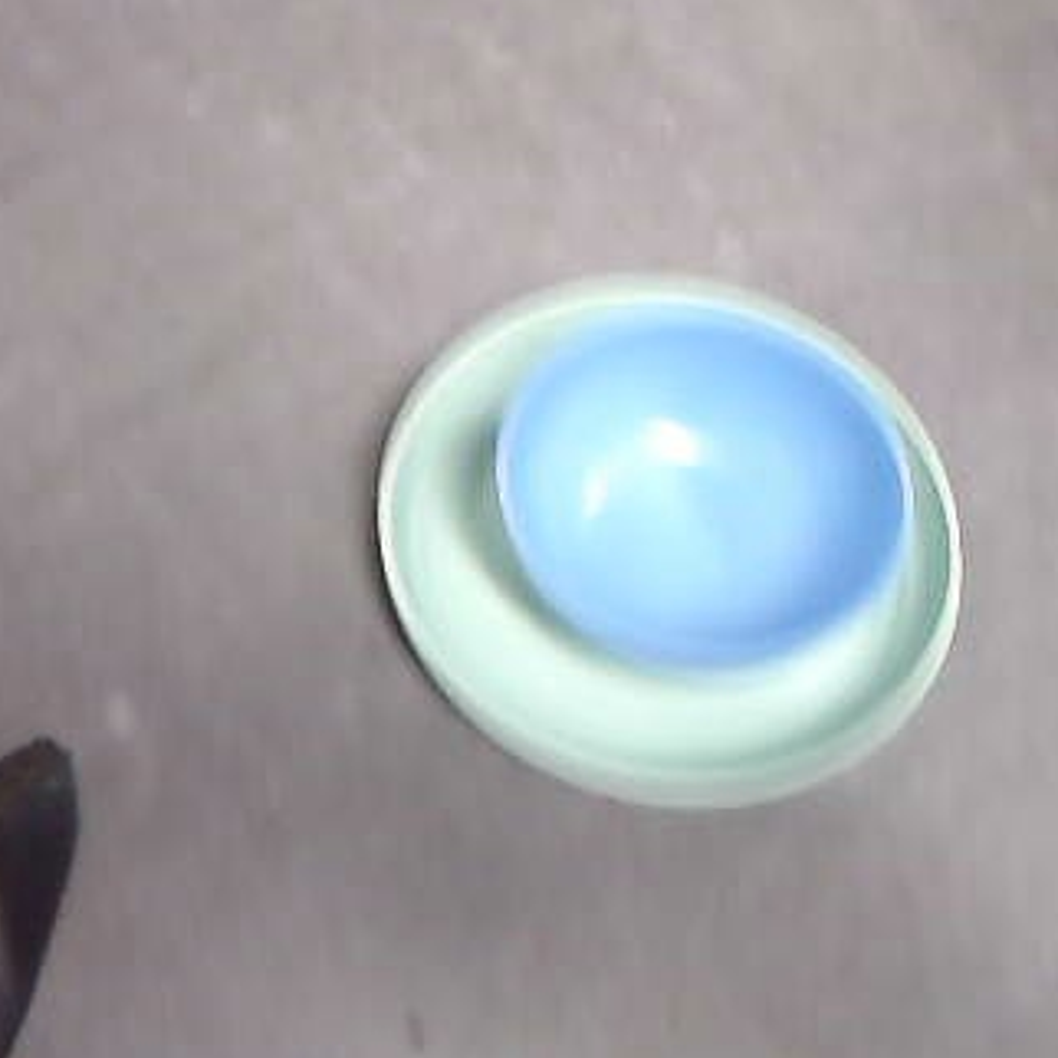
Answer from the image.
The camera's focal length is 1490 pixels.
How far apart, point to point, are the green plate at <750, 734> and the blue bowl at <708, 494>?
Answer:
approx. 9.2 centimetres
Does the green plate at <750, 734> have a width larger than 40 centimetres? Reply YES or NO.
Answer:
NO
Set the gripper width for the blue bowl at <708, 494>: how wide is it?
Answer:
approx. 13.9 centimetres
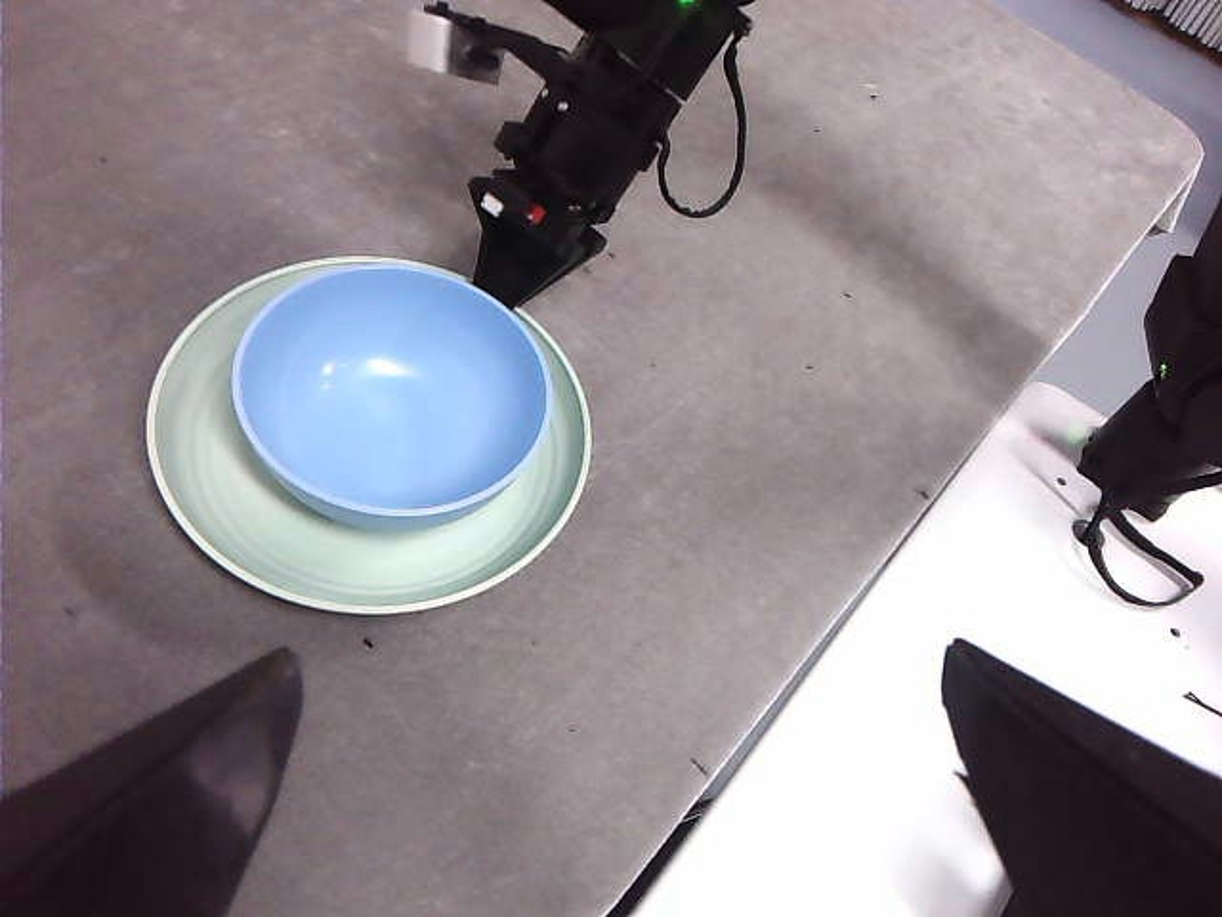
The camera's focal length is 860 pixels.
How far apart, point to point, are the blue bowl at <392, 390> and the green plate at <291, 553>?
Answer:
approx. 10.4 centimetres
